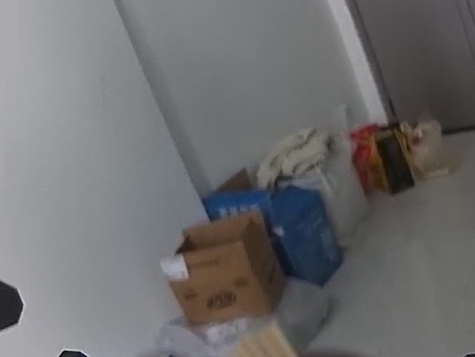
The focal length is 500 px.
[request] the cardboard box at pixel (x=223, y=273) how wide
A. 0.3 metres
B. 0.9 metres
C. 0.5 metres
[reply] A
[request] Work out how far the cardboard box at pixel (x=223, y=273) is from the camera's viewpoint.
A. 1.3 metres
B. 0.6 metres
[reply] A
